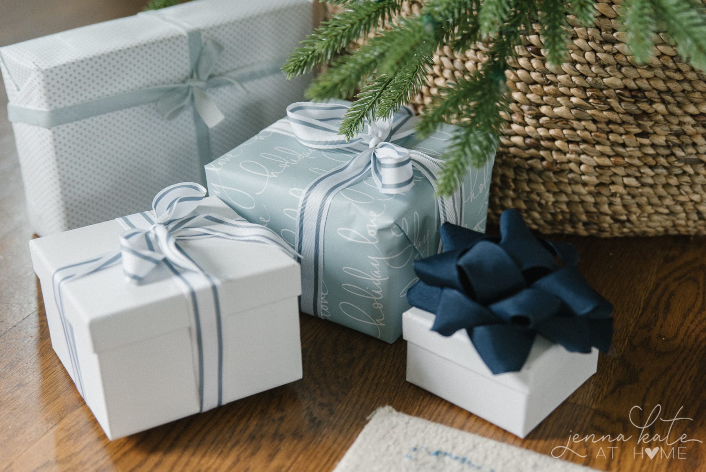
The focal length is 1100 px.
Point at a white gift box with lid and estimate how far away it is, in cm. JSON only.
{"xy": [161, 324], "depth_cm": 74.7}
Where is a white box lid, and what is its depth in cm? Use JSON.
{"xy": [157, 292], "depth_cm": 75.0}
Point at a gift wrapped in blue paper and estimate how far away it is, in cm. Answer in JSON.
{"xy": [350, 206], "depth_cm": 84.1}
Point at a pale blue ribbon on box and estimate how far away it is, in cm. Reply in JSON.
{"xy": [164, 93], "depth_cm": 97.2}
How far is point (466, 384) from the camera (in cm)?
78.6
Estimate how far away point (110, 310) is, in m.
0.733
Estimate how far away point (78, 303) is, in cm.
74.2
